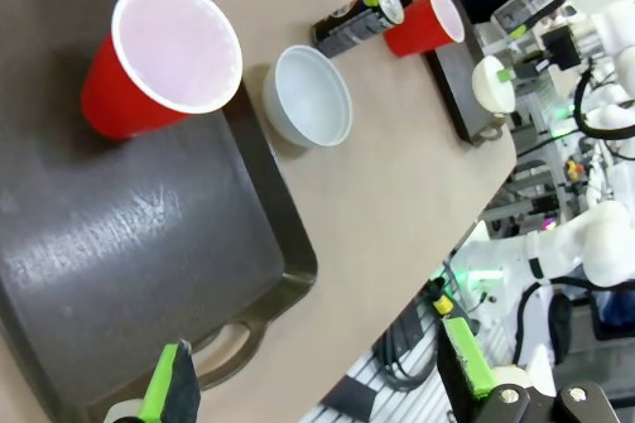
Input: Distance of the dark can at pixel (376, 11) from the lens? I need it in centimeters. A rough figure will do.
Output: The z-distance from the camera to the dark can at pixel (376, 11) is 52 centimeters.
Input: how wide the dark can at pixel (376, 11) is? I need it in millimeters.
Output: The estimated width of the dark can at pixel (376, 11) is 49 millimeters.
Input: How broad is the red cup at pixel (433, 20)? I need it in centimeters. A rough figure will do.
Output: In reality, the red cup at pixel (433, 20) is 8 centimeters wide.
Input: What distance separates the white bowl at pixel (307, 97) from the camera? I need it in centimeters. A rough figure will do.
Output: The depth of the white bowl at pixel (307, 97) is 53 centimeters.
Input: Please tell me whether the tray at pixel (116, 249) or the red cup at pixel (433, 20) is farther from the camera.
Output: Comparing the tray at pixel (116, 249) with the red cup at pixel (433, 20), the object at greater depth is the red cup.
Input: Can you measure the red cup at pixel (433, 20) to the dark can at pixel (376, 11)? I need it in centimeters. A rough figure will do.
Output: From the red cup at pixel (433, 20) to the dark can at pixel (376, 11) it is 18 centimeters.
